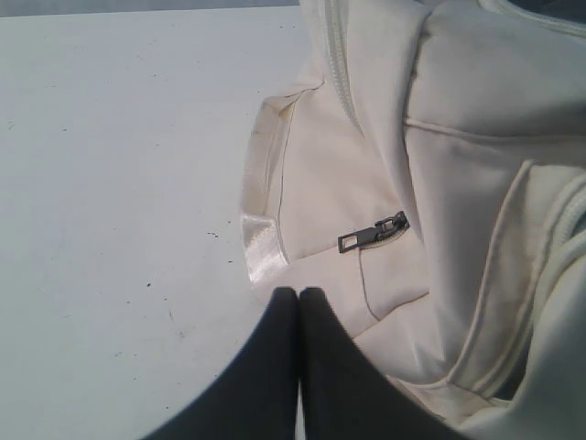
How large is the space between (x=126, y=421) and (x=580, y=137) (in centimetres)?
22.4

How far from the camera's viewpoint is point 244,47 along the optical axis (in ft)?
1.72

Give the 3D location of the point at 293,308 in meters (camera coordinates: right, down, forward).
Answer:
(0.000, 0.024, 0.101)

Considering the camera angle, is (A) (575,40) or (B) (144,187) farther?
(B) (144,187)

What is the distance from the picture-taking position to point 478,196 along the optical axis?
140mm

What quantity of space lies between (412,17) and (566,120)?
0.05 m

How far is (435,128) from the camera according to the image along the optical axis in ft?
0.45

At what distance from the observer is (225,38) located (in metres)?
0.55

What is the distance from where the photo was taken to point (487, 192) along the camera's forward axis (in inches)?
5.48

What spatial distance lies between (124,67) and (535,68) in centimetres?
45.8

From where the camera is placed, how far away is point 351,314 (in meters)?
0.20

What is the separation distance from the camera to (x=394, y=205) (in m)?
0.22

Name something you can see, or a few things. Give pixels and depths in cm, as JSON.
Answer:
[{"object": "pale webbing strap", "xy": [260, 197], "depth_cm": 28.0}]

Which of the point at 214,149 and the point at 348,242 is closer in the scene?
the point at 348,242

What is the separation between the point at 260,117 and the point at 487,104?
0.21 m

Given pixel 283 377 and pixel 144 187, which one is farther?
pixel 144 187

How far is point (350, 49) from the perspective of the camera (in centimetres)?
16.1

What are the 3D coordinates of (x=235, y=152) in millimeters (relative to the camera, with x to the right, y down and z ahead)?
(-46, -39, 374)
